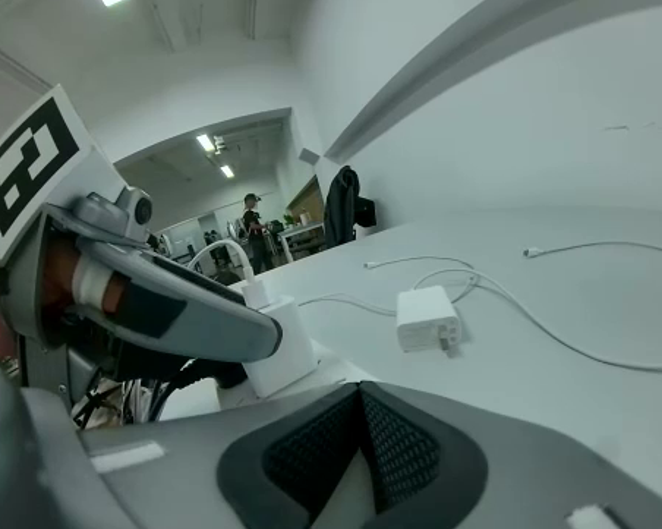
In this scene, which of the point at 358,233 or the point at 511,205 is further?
the point at 358,233

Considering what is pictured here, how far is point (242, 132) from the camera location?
163.45 inches

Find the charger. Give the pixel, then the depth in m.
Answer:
(281, 353), 0.131 m

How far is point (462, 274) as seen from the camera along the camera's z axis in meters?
0.28

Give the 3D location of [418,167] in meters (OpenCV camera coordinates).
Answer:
(0.526, -0.611, 1.239)

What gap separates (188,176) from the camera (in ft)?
16.48

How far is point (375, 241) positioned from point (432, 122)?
848 mm

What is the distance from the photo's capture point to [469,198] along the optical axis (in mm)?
934

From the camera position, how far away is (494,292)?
209 mm

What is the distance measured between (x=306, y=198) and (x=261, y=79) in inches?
97.38

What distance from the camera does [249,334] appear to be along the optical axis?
0.11 metres

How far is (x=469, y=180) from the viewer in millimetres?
902

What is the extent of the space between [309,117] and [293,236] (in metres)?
2.23

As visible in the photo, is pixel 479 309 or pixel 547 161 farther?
pixel 547 161

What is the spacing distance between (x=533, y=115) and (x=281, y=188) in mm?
5556

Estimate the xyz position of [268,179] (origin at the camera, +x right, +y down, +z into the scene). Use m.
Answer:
(-1.605, -2.146, 5.425)

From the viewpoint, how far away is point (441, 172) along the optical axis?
106.4 centimetres

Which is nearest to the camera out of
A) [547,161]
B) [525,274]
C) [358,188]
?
[525,274]
